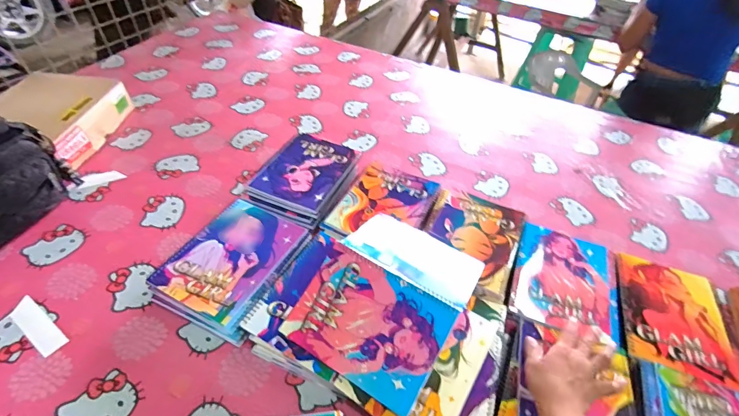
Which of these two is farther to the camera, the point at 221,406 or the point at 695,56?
the point at 695,56

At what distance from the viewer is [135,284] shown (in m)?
0.59

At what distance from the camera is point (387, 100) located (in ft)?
3.40

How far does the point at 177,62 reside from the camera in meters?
1.10

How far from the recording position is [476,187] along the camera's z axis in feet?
2.66

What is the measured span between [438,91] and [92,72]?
0.94 m

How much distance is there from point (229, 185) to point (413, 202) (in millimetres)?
378

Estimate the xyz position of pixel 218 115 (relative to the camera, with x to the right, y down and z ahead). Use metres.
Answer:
(-0.375, -0.230, 0.935)

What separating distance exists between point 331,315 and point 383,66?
35.43 inches

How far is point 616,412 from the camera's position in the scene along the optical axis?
477 millimetres

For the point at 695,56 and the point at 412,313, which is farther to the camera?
the point at 695,56

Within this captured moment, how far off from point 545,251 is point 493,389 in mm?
273

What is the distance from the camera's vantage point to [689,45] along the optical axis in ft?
4.52

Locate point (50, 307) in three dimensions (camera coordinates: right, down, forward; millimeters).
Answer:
(-466, 145, 560)

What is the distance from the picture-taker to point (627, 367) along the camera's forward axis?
1.697ft

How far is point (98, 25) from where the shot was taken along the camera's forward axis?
3.632 feet

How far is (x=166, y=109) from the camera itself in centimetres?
92.9

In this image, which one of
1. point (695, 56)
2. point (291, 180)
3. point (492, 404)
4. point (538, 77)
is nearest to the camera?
point (492, 404)

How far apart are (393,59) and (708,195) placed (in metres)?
0.92

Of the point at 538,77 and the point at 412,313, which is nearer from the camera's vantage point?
the point at 412,313

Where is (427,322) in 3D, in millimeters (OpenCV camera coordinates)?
(76, 150, 494)

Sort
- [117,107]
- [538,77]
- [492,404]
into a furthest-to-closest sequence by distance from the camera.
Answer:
[538,77] > [117,107] > [492,404]

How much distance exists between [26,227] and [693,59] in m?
2.04
